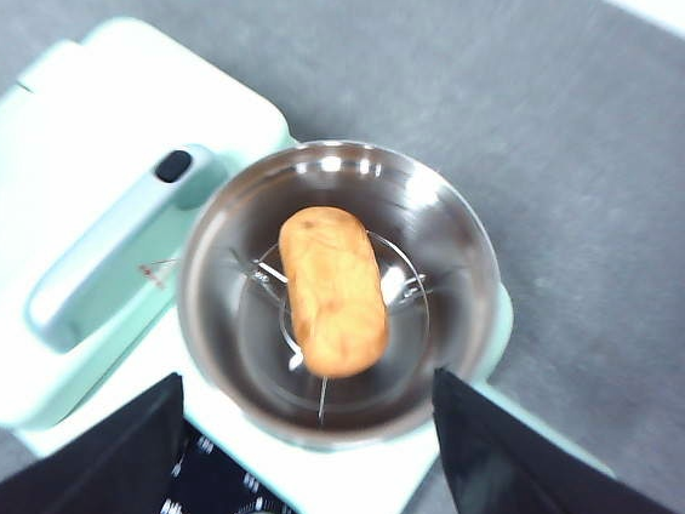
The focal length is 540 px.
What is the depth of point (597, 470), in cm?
8.0
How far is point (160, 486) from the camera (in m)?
0.107
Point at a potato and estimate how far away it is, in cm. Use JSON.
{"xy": [327, 258], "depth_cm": 26.8}
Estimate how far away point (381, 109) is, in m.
0.470
